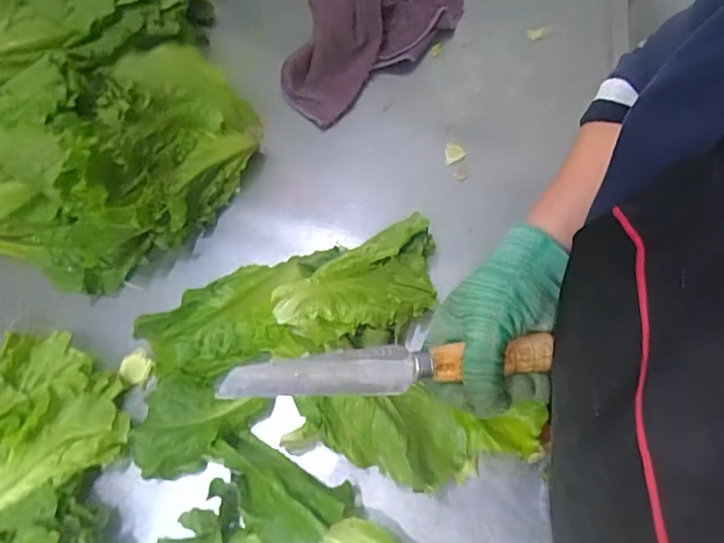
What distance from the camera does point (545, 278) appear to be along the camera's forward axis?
0.351 metres

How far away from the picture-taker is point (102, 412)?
1.569 feet

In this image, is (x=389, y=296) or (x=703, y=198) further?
(x=389, y=296)

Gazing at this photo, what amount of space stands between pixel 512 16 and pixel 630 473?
59.2cm

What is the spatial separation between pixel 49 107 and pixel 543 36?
1.739ft

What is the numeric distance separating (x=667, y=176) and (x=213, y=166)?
0.418 metres

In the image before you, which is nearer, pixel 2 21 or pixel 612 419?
pixel 612 419

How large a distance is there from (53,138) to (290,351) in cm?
27.1

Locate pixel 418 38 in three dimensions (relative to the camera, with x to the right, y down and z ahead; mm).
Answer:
(67, -276, 646)

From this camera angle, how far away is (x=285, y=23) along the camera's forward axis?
0.783 m

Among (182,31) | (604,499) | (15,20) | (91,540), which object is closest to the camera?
(604,499)

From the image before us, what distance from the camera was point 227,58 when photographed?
0.840 meters

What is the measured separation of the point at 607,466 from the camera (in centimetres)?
27.2

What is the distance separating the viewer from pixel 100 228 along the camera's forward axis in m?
0.502

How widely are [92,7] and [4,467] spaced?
0.399 metres

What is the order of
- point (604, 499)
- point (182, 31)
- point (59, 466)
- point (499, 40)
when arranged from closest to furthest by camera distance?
point (604, 499), point (59, 466), point (182, 31), point (499, 40)

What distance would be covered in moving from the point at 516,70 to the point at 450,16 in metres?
0.105

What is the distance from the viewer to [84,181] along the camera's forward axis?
46.3cm

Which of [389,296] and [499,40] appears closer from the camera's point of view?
[389,296]

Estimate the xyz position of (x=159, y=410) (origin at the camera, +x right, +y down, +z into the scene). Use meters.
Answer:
(-0.156, 0.106, 0.480)

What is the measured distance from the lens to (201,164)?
54.3cm

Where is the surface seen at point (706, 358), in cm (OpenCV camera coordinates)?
(14.1, 3.5, 22.7)

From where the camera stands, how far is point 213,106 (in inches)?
21.22
